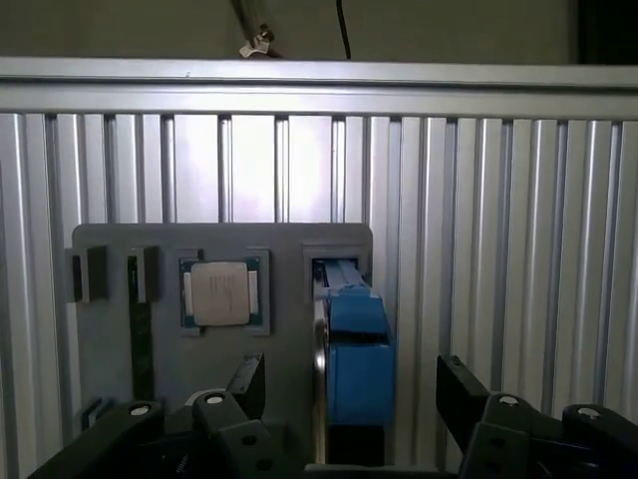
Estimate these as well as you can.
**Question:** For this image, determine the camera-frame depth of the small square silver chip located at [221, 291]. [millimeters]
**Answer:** 257

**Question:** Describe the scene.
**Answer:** A grey plate holding a square chip, a narrow green strip and a blue item stands in front of a ribbed, silvery panel. Black gripper parts reach in from the bottom edge, and dark cables hang near the top.

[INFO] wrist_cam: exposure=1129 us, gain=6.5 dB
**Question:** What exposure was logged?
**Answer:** 1129 us

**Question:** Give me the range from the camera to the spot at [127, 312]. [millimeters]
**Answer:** 270

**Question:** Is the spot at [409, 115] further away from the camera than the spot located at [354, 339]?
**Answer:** yes

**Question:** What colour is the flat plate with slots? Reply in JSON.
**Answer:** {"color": "grey"}

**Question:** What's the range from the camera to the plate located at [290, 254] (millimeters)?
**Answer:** 268

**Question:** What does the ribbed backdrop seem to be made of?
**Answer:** It seems to be made of metal.

